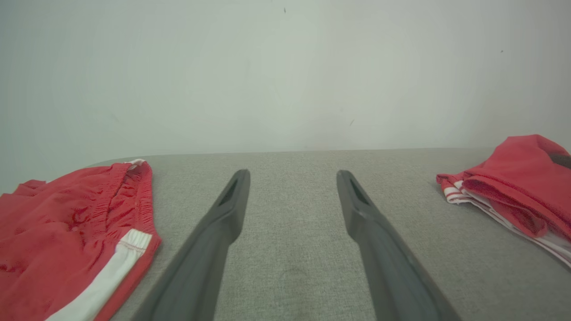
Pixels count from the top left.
Q: Given the surface at (x=144, y=188) and the surface at (x=306, y=244), return the one farther from the camera.
A: surface at (x=144, y=188)
Q: I want the depth gap: how far behind the surface at (x=82, y=206) is the surface at (x=52, y=141) in mm? Number only.
A: 268
Q: Estimate the real-world distance between the surface at (x=189, y=191) and the surface at (x=82, y=206). (Unit: mm) Number only.
A: 113
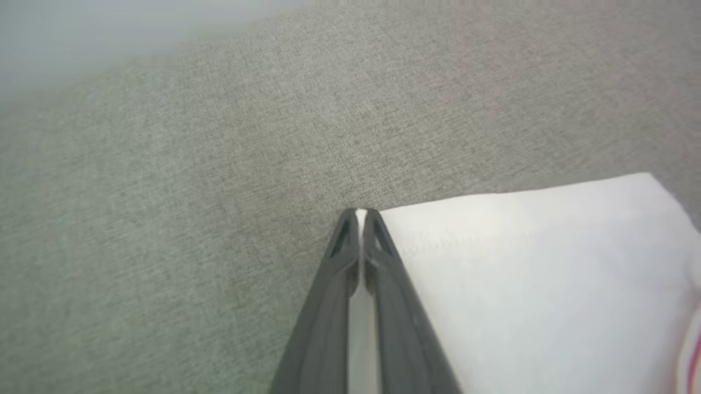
Q: Given the surface at (x=209, y=160) and the surface at (x=355, y=16), return the one farther from the camera.
A: surface at (x=355, y=16)
Q: Estimate the real-world distance between the surface at (x=541, y=245) and the surface at (x=355, y=16). (Unit: mm) Number only.
A: 157
